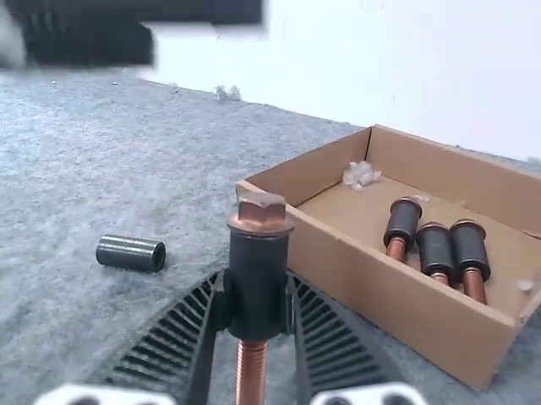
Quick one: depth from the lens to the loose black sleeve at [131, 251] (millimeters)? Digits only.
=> 203
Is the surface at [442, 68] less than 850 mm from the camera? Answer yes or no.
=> yes
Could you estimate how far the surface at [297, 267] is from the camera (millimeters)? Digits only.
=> 206
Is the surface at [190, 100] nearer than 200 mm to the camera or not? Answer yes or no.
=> no
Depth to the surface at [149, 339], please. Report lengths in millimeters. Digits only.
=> 90
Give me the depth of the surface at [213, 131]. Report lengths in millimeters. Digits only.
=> 389
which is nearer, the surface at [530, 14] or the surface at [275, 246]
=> surface at [275, 246]
